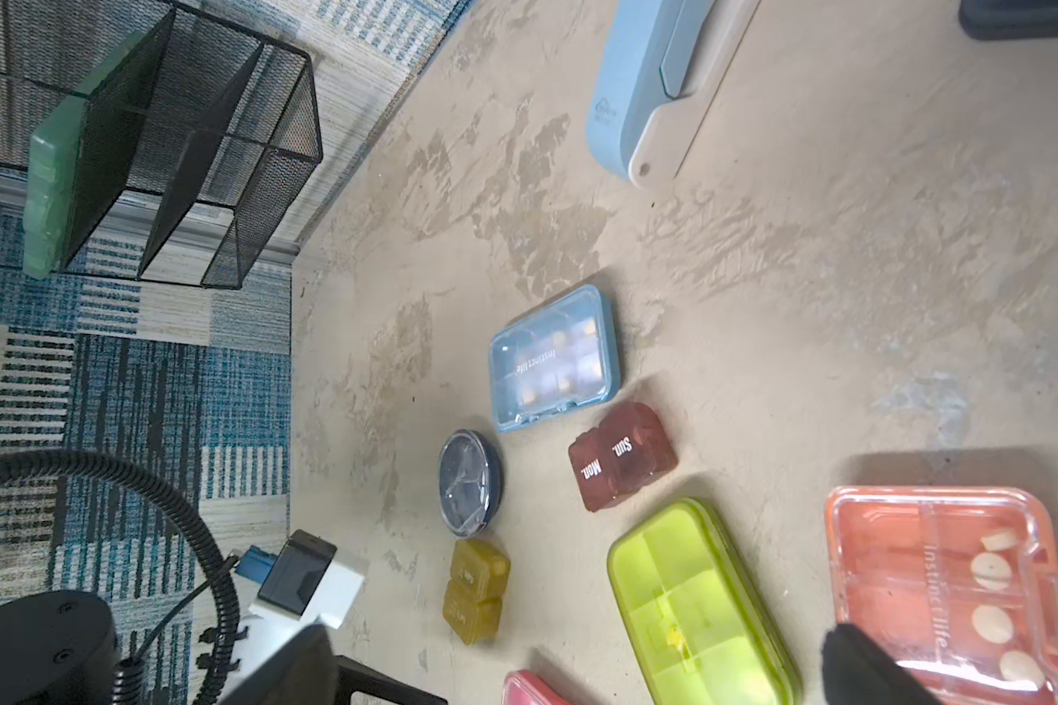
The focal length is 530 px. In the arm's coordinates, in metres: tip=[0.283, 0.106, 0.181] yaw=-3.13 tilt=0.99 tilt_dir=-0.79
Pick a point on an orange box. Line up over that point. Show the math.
Orange box: at (949, 605)
Going straight down, the gripper lands at: (881, 560)
Gap right in the picture ≈ 0.021 m
Gap up in the picture ≈ -0.012 m
Picture right, in the arm's axes = (cos(yaw), sin(yaw)) = (cos(-3.13), sin(-3.13)) = (-1.000, -0.012)
Picture up, in the arm's axes = (-sin(yaw), cos(yaw)) = (0.012, -1.000)
Move = gap right * picture right + gap up * picture up = 0.021 * (-1.000, -0.012) + (-0.012) * (0.012, -1.000) = (-0.021, 0.012) m
Target = tip + move = (0.283, 0.106) + (-0.021, 0.012) = (0.262, 0.118) m
Length of the move = sqrt((-0.021)^2 + 0.012^2) = 0.024 m
Lined up before moving (within 0.02 m)? 0.024 >= 0.02, so no
